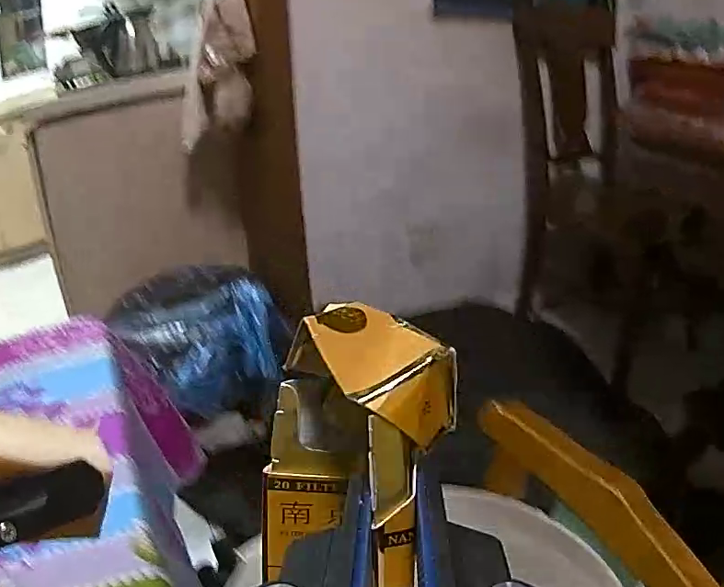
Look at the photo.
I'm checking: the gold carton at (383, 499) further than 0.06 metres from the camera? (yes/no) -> yes
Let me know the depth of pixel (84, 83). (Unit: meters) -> 1.58 metres
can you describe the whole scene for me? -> a gripper is in the foreground at a gold pack with chinese characters on it, with a pale round surface below. a colorful purple and blue box or bag is on the left next to something black, and a shiny blue plastic bag sits behind it. further back there's a pale wall, a cloth hanging by a brown post, and dark wooden furniture on the right.
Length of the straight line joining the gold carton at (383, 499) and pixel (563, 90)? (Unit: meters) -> 1.58 metres
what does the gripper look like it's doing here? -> handling an empty cigarette pack
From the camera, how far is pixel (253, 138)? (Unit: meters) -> 1.24 metres
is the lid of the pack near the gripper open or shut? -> it's open, with the top flap tipped back.
